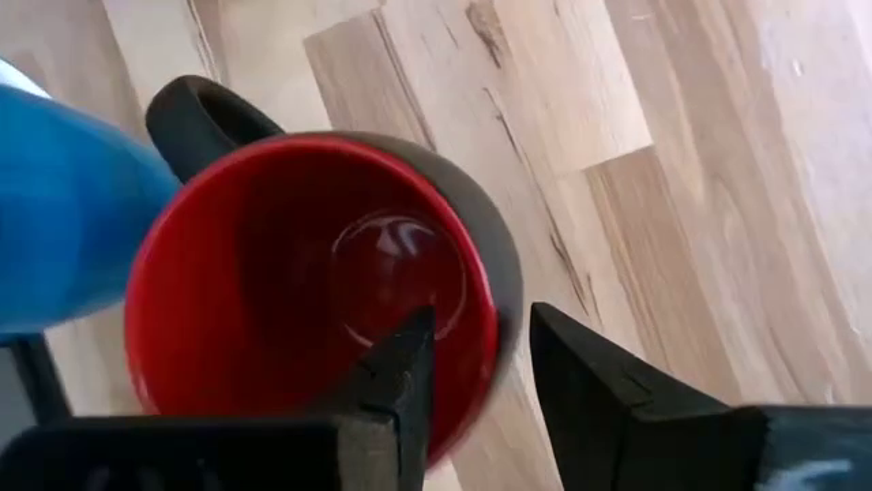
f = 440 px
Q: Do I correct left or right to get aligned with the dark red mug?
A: The answer is left.
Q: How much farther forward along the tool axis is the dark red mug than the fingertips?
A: Roughly 5.5 cm.
